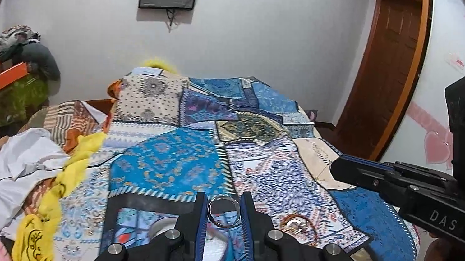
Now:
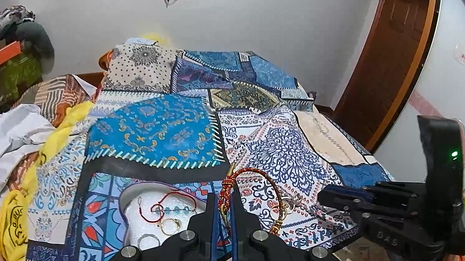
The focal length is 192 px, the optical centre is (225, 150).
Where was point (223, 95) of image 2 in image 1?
[229, 127]
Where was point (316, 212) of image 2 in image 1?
[314, 236]
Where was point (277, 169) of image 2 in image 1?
[280, 201]
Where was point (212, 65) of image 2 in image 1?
[217, 94]
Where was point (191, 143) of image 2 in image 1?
[204, 178]
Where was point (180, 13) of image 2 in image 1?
[182, 38]
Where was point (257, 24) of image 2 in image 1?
[257, 46]
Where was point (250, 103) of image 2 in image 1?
[254, 133]
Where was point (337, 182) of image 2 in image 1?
[333, 207]
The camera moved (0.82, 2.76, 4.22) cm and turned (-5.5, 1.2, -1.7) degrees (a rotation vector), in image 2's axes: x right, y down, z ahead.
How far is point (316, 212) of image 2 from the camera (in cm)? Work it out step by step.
Same point in image 1: (314, 236)
Lens distortion: too large to triangulate
Estimated depth ≈ 20.3 cm
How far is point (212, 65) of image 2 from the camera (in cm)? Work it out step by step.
Same point in image 1: (217, 94)
Lens distortion: too large to triangulate
Estimated depth ≈ 73.6 cm
